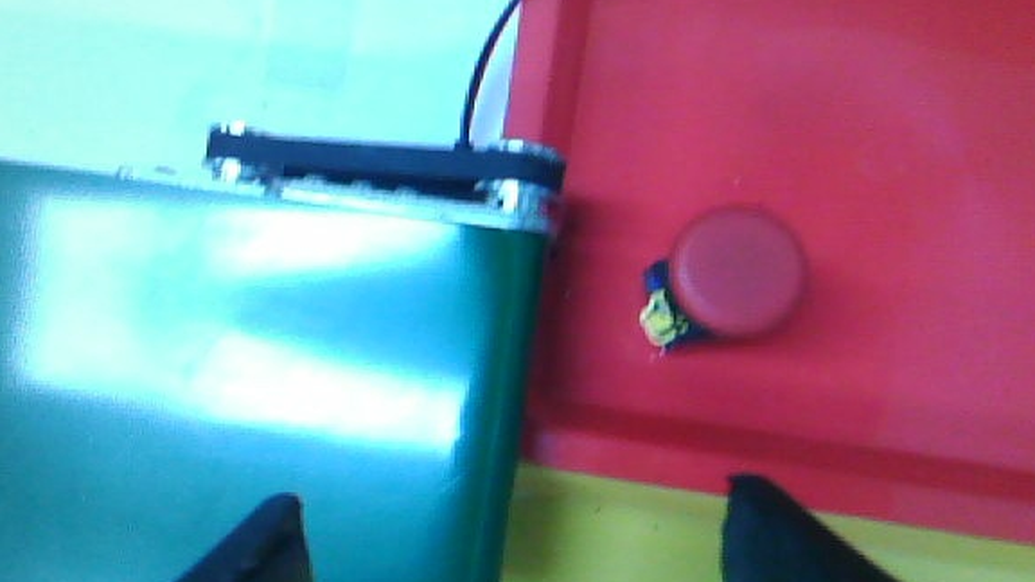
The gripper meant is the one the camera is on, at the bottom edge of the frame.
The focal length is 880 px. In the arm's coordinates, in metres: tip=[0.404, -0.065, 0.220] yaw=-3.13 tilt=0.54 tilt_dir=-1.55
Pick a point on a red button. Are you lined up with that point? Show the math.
Red button: at (739, 266)
Spot straight below the gripper: (530, 504)
Offset right in the image ≈ 0.060 m
Offset up in the image ≈ 0.066 m
Image right, in the arm's axes = (cos(yaw), sin(yaw)) = (cos(-3.13), sin(-3.13)) = (-1.000, -0.012)
Image up, in the arm's axes = (-sin(yaw), cos(yaw)) = (0.012, -1.000)
Move = offset right * image right + offset up * image up = 0.060 * (-1.000, -0.012) + 0.066 * (0.012, -1.000) = (-0.059, -0.067) m
Target = tip + move = (0.404, -0.065) + (-0.059, -0.067) = (0.345, -0.132) m
Length of the move = sqrt((-0.059)^2 + (-0.067)^2) = 0.089 m
Lined up (within 0.02 m)? 0.089 >= 0.02, so no
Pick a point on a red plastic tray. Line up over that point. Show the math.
Red plastic tray: at (863, 69)
Spot straight below the gripper: (530, 504)
Offset right in the image ≈ 0.128 m
Offset up in the image ≈ 0.158 m
Image right, in the arm's axes = (cos(yaw), sin(yaw)) = (cos(-3.13), sin(-3.13)) = (-1.000, -0.012)
Image up, in the arm's axes = (-sin(yaw), cos(yaw)) = (0.012, -1.000)
Move = offset right * image right + offset up * image up = 0.128 * (-1.000, -0.012) + 0.158 * (0.012, -1.000) = (-0.126, -0.160) m
Target = tip + move = (0.404, -0.065) + (-0.126, -0.160) = (0.278, -0.225) m
Length of the move = sqrt((-0.126)^2 + (-0.160)^2) = 0.204 m
Already lined up (within 0.02 m)? 0.204 >= 0.02, so no
